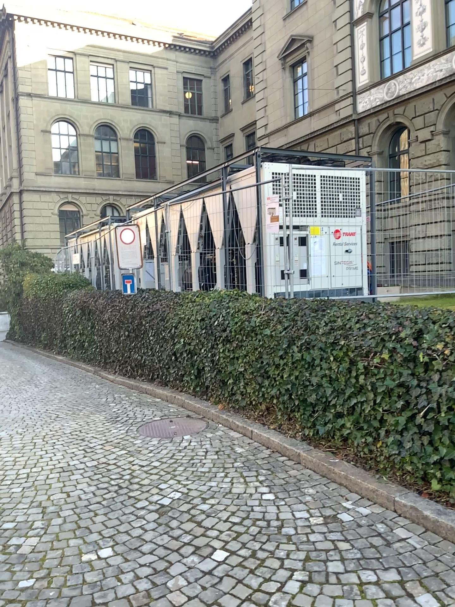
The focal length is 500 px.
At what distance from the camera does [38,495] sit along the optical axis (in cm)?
366

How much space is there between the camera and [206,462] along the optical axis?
13.5 feet

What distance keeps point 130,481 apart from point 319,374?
5.68 feet

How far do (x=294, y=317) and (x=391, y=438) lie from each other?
1.53 meters

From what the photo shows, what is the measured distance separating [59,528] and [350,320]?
2.61 m

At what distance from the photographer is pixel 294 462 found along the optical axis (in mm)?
3992

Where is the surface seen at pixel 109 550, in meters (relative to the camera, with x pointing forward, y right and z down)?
(2.92, -0.68, 1.47)

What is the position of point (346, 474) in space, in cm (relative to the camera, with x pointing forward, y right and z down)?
(359, 85, 126)

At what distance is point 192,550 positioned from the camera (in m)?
2.88

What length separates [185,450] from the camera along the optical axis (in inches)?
173

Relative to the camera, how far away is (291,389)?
4559 millimetres

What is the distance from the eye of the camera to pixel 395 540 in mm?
2850

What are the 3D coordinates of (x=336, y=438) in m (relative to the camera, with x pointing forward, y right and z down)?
(4.00, 0.87, 1.13)

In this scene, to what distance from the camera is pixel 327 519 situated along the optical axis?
3.11 m

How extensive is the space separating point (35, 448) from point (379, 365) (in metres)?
3.14

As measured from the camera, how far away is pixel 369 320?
12.9 ft

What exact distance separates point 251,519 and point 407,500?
99cm
